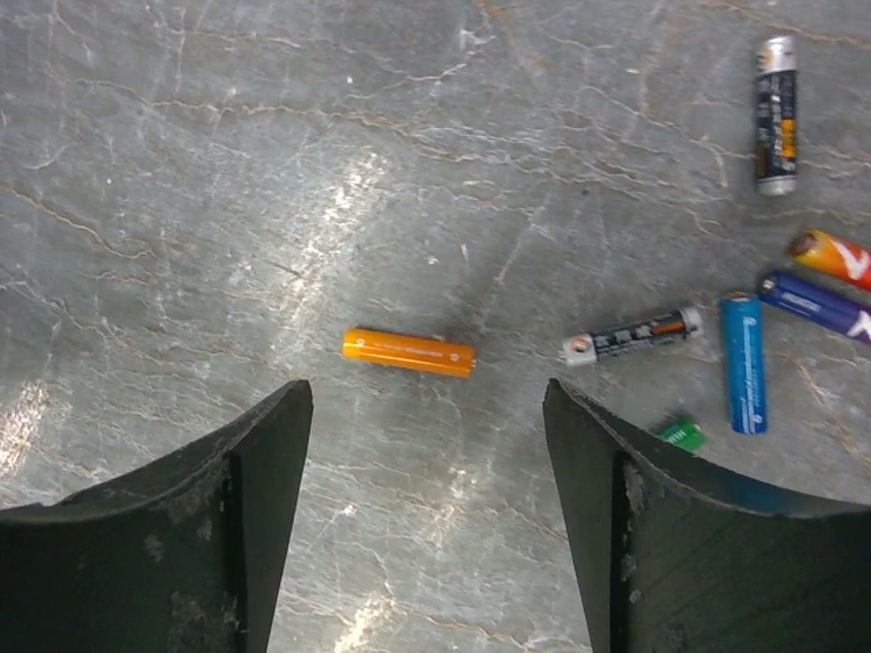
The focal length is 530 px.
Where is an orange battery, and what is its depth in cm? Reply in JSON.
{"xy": [395, 350], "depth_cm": 17.3}
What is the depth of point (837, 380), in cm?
16.7
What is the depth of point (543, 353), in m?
0.18
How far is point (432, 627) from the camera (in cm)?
20.1
